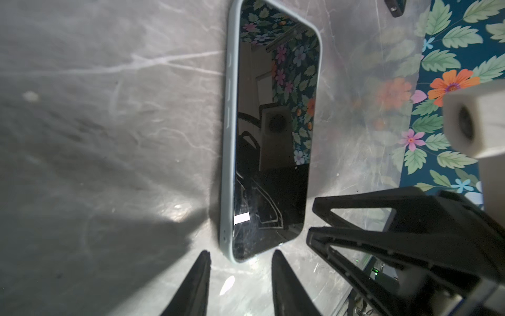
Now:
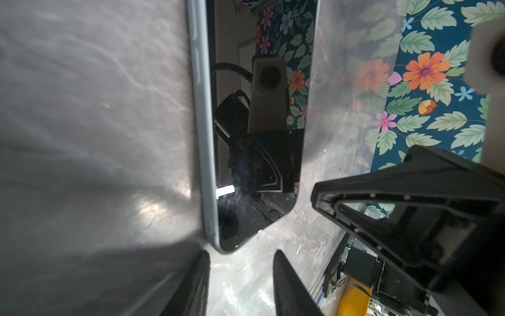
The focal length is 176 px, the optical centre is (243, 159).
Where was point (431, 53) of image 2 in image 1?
[457, 70]
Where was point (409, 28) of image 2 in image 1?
[430, 48]
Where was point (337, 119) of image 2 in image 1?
[349, 146]
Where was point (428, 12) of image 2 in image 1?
[450, 32]
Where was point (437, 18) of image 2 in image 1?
[460, 36]
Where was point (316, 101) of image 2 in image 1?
[324, 133]
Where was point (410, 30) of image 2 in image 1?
[432, 49]
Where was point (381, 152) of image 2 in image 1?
[410, 172]
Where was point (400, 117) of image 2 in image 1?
[429, 134]
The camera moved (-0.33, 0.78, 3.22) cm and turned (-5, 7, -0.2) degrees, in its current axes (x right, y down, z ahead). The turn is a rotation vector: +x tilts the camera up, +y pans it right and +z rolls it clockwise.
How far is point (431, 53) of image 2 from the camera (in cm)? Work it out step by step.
Same point in image 1: (457, 70)
Lens distortion: small, but non-square pixels can throw off triangulation
Estimated depth ≈ 47.4 cm
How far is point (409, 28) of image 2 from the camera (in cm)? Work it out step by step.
Same point in image 1: (430, 48)
Lens distortion: small, but non-square pixels can throw off triangulation
Estimated depth ≈ 48.8 cm
